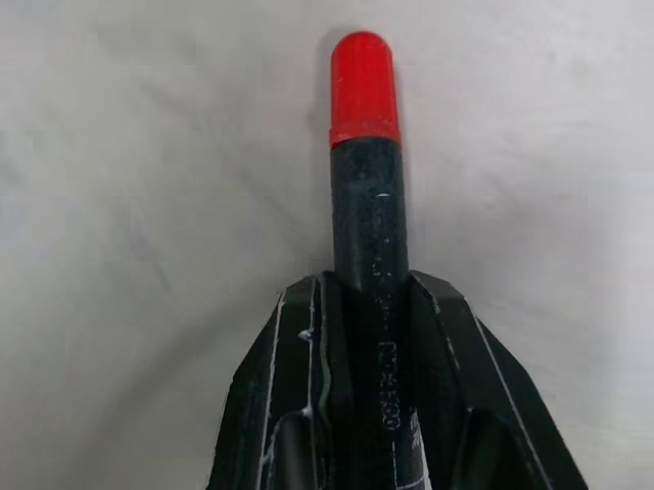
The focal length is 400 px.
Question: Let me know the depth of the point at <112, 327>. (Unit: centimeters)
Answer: ~9.4 centimetres

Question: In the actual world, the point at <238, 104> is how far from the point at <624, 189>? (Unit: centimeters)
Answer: ~10.1 centimetres

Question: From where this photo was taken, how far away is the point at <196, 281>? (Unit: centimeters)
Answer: ~9.8 centimetres

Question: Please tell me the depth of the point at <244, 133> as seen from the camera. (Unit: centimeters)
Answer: ~10.2 centimetres

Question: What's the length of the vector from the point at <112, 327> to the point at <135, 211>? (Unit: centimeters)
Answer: ~2.8 centimetres

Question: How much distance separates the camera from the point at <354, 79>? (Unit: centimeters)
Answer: ~9.2 centimetres

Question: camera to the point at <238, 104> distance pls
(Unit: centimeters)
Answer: ~10.2 centimetres

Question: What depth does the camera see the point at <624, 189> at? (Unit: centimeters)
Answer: ~10.2 centimetres

